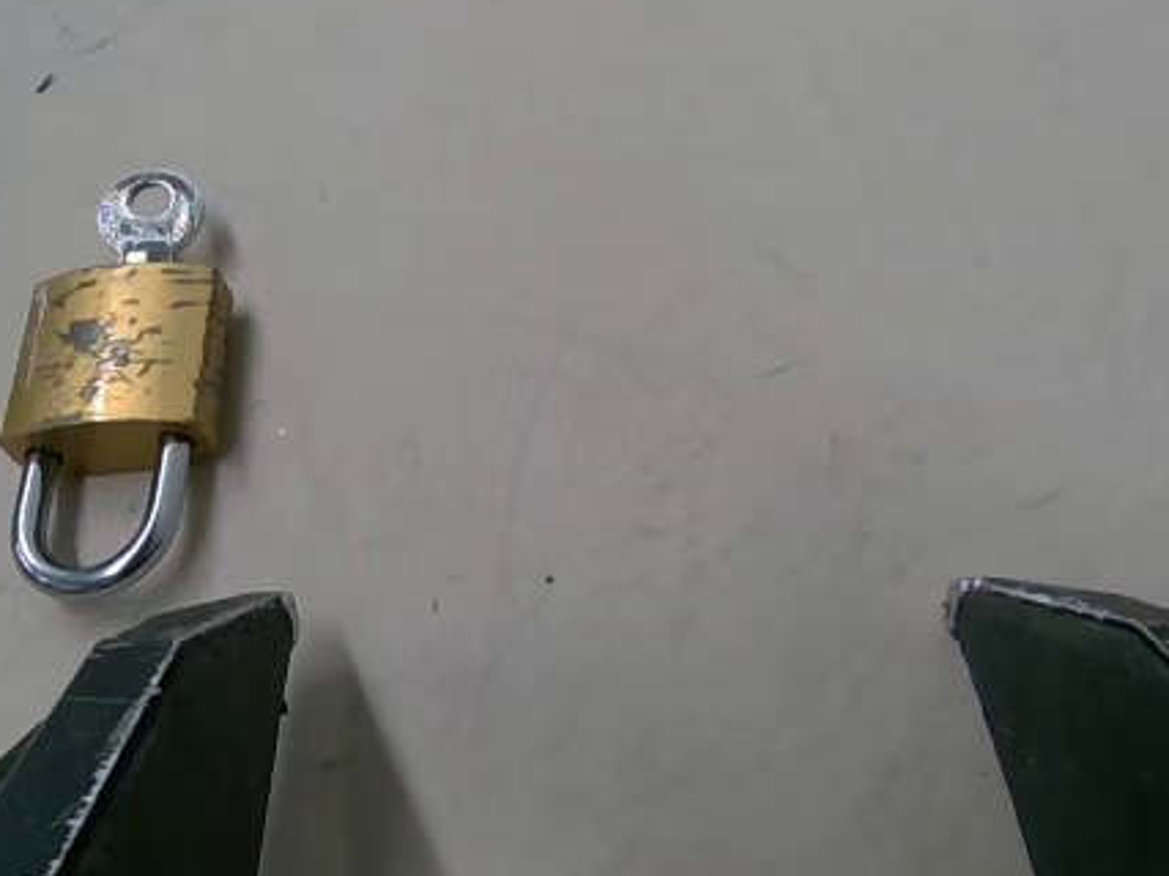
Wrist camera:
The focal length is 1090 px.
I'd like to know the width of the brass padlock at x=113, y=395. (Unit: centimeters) around 2.4 centimeters
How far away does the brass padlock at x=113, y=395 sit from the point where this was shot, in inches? around 4.8 inches
